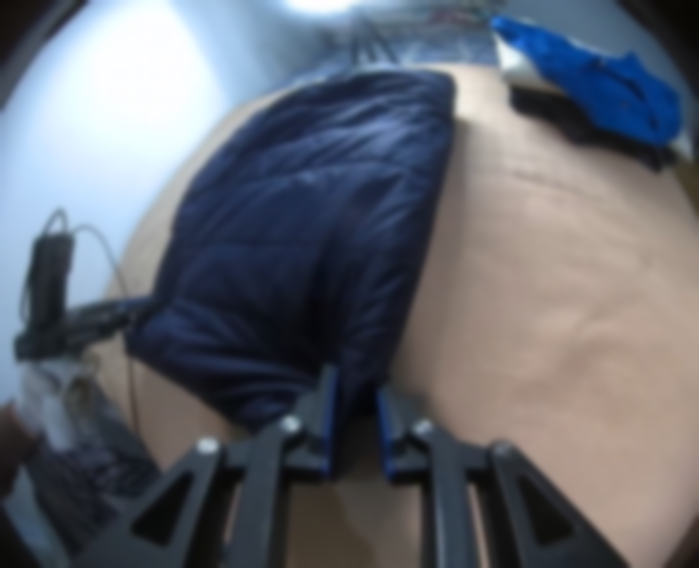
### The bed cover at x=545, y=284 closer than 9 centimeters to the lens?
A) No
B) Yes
A

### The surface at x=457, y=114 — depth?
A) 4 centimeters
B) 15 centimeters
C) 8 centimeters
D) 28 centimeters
D

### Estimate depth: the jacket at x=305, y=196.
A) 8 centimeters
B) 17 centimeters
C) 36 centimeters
B

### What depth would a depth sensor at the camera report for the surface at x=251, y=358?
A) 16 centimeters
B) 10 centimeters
A

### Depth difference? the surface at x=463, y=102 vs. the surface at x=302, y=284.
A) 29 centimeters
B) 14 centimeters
B

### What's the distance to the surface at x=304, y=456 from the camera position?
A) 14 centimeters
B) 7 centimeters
B

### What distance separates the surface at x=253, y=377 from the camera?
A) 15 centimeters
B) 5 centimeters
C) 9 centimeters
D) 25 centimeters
A

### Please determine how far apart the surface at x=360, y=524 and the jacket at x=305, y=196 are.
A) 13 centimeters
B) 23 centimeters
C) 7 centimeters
B

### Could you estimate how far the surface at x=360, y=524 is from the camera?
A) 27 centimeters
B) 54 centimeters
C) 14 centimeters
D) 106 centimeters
C

